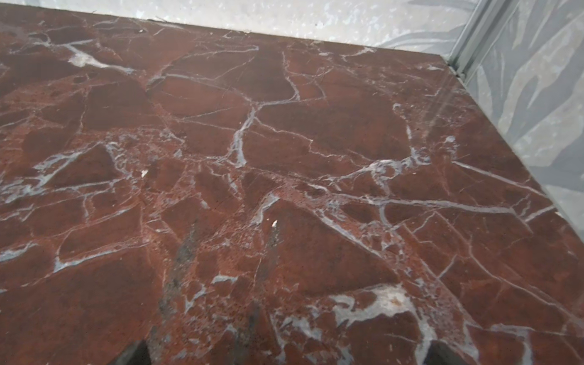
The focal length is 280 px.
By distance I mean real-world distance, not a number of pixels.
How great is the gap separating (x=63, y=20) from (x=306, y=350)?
41.4 cm

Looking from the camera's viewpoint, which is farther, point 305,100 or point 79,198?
point 305,100

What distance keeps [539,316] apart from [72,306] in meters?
0.28

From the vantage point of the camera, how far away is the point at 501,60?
404 mm

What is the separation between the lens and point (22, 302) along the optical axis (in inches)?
5.49

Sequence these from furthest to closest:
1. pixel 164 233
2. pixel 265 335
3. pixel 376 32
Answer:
1. pixel 376 32
2. pixel 164 233
3. pixel 265 335

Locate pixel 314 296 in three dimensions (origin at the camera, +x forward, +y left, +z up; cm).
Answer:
(16.6, -1.3, -6.5)

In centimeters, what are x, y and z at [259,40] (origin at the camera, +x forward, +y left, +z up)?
(36.2, 4.2, 16.7)

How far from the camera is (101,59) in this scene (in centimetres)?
28.5

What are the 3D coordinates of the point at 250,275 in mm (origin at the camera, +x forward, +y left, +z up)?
(168, 26, -54)

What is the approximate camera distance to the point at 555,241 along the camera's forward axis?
0.23 metres

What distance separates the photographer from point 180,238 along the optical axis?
176mm

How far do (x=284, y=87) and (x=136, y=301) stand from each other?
0.23 m

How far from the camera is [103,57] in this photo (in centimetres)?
28.9

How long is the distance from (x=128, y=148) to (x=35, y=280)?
10.4 cm

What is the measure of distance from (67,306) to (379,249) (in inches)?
7.38

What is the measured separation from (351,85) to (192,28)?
8.25 inches

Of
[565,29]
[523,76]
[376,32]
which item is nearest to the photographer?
[565,29]

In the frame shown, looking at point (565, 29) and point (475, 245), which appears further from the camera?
point (565, 29)

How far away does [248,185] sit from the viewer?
0.21 m

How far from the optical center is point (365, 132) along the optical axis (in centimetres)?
27.7

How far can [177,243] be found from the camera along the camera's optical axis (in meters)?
0.17

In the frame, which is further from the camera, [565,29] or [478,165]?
[565,29]
